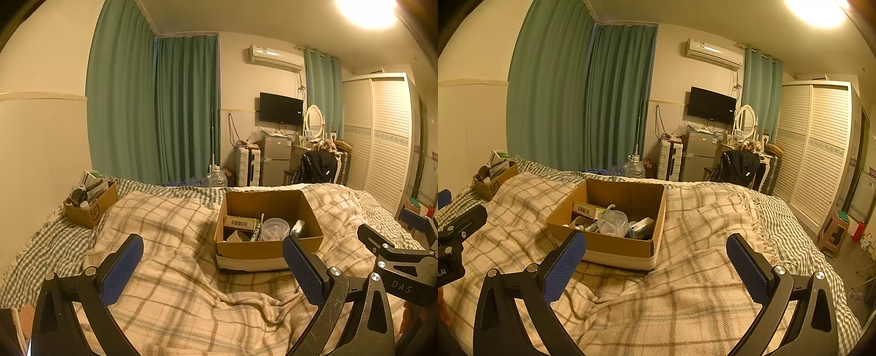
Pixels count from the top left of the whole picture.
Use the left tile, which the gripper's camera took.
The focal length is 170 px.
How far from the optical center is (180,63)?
6.468ft

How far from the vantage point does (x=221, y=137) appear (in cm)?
236.9

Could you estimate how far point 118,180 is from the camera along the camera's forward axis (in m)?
0.741

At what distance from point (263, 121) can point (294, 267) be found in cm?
249.9

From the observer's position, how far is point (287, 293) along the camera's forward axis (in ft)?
0.856

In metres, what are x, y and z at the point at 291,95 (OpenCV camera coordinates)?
(1.234, -1.436, 2.135)

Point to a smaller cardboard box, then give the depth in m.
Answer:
(92, 207), 0.472 m

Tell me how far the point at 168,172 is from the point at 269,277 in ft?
7.785

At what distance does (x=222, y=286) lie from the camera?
30.3cm

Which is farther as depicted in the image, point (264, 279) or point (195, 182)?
point (195, 182)

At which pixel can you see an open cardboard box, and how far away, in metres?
(262, 248), 0.284 metres

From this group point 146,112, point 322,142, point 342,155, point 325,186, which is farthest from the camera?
point 342,155

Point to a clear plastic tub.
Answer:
(275, 227)

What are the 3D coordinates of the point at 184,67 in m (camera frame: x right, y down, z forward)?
(-0.413, -1.744, 1.982)

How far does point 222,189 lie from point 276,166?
162.9cm

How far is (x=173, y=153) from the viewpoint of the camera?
2432 millimetres

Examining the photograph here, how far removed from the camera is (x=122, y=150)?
4.174 ft

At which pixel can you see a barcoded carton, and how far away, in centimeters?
(239, 222), 37.5 centimeters

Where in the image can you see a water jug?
(216, 178)

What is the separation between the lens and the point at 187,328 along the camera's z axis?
15.4cm

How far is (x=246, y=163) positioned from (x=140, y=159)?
1.257 meters

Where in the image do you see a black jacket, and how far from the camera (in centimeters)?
[317, 167], 135.3 centimeters

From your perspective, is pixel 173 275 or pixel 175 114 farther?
pixel 175 114
